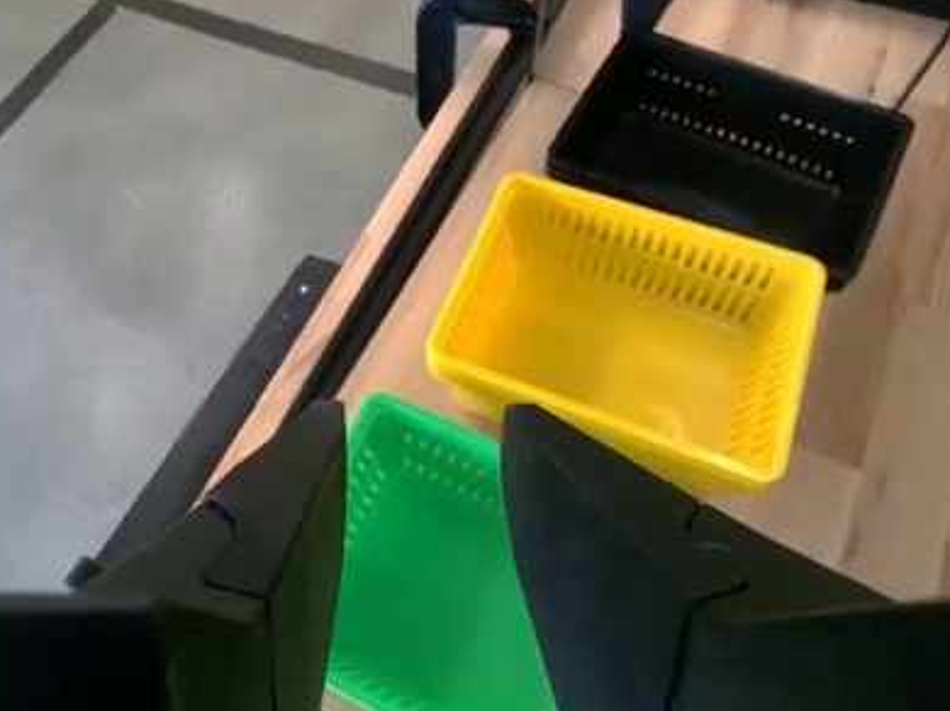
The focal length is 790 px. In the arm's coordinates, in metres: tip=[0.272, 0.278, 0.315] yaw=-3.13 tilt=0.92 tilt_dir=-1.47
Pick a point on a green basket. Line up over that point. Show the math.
Green basket: at (434, 663)
Where the gripper would land: (466, 690)
Gap right in the picture ≈ -0.013 m
Gap up in the picture ≈ 0.011 m
Picture right, in the arm's axes = (cos(yaw), sin(yaw)) = (cos(-3.13), sin(-3.13)) = (-1.000, -0.012)
Picture up, in the arm's axes = (-sin(yaw), cos(yaw)) = (0.012, -1.000)
Move = gap right × picture right + gap up × picture up = -0.013 × (-1.000, -0.012) + 0.011 × (0.012, -1.000) = (0.013, -0.011) m
Target = tip + move = (0.272, 0.278) + (0.013, -0.011) = (0.285, 0.267) m
Length of the move = √(0.013² + (-0.011)²) = 0.017 m
Lined up before moving (within 0.02 m)? 0.017 < 0.02, so yes
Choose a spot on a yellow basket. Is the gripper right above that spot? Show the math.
Yellow basket: at (629, 317)
Where the gripper would land: (466, 690)
Gap right in the picture ≈ 0.099 m
Gap up in the picture ≈ 0.179 m
Picture right, in the arm's axes = (cos(yaw), sin(yaw)) = (cos(-3.13), sin(-3.13)) = (-1.000, -0.012)
Picture up, in the arm's axes = (-sin(yaw), cos(yaw)) = (0.012, -1.000)
Move = gap right × picture right + gap up × picture up = 0.099 × (-1.000, -0.012) + 0.179 × (0.012, -1.000) = (-0.097, -0.180) m
Target = tip + move = (0.272, 0.278) + (-0.097, -0.180) = (0.175, 0.098) m
Length of the move = √((-0.097)² + (-0.180)²) = 0.204 m
Lined up (within 0.02 m)? 0.204 ≥ 0.02, so no
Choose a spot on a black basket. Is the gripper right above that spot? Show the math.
Black basket: at (697, 137)
Where the gripper would land: (466, 690)
Gap right in the picture ≈ 0.164 m
Gap up in the picture ≈ 0.308 m
Picture right, in the arm's axes = (cos(yaw), sin(yaw)) = (cos(-3.13), sin(-3.13)) = (-1.000, -0.012)
Picture up, in the arm's axes = (-sin(yaw), cos(yaw)) = (0.012, -1.000)
Move = gap right × picture right + gap up × picture up = 0.164 × (-1.000, -0.012) + 0.308 × (0.012, -1.000) = (-0.160, -0.310) m
Target = tip + move = (0.272, 0.278) + (-0.160, -0.310) = (0.112, -0.032) m
Length of the move = √((-0.160)² + (-0.310)²) = 0.349 m
Lined up (within 0.02 m)? 0.349 ≥ 0.02, so no
